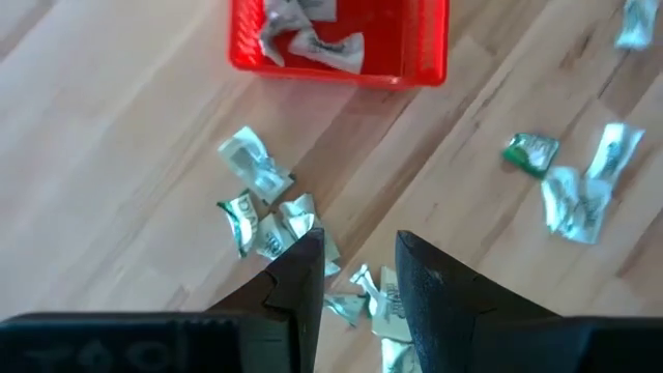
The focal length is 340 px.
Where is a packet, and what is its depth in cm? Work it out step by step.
Pixel: (339, 55)
Endpoints: (289, 46), (364, 54)
Apparent size = √((364 - 289)² + (54 - 46)²) = 75 px
Actual size ≈ 6.3 cm
Depth = focal length · actual size / apparent size = 340 · 6.3 / 75 = 28.6 cm
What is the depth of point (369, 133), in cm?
29.1
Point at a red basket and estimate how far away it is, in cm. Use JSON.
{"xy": [404, 25], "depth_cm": 28.7}
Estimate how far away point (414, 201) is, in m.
0.298
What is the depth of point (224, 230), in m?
0.276
